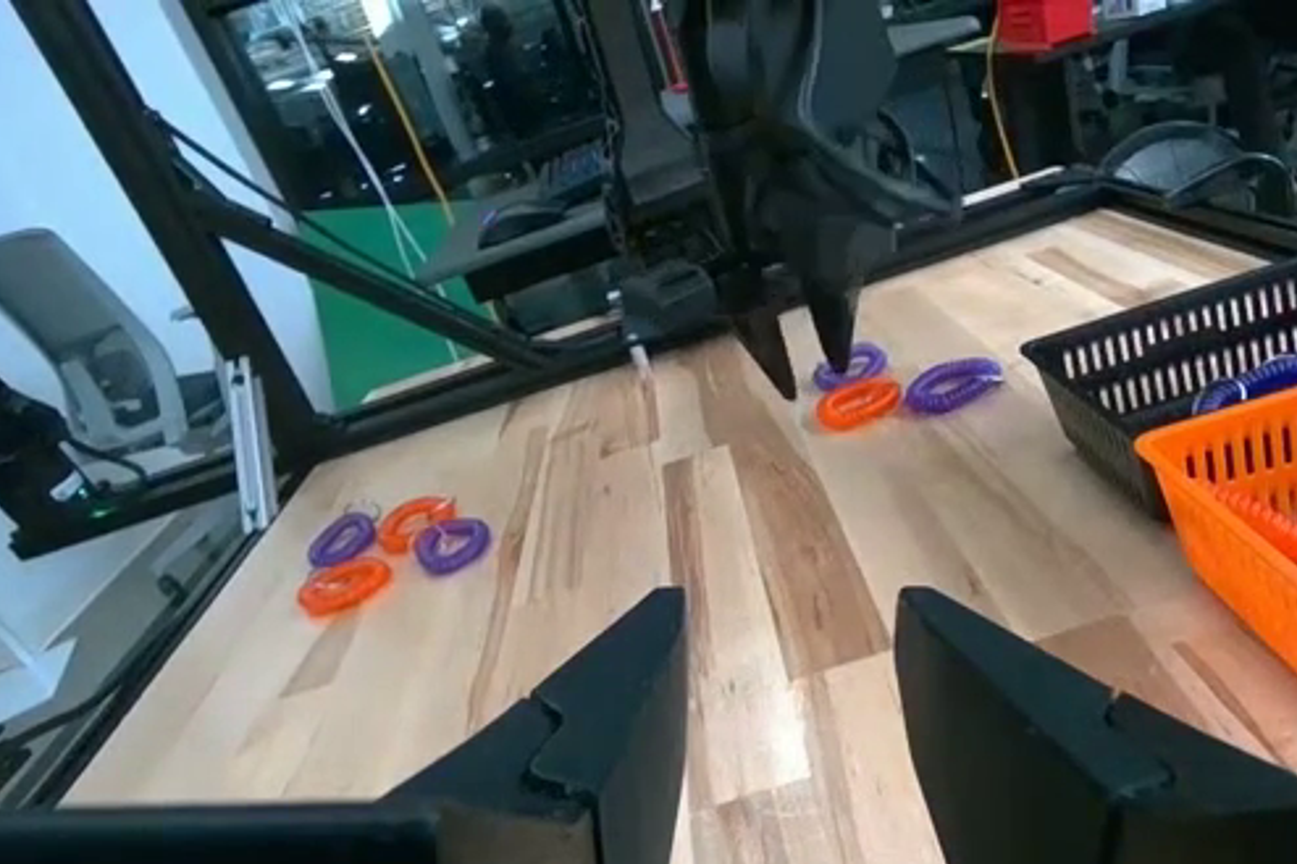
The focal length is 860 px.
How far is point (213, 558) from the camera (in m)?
0.644
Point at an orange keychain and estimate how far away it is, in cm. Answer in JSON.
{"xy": [862, 397], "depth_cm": 53.1}
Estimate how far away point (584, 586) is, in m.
0.441
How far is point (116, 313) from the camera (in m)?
2.511
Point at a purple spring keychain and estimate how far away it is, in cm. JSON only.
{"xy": [956, 382], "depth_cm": 51.0}
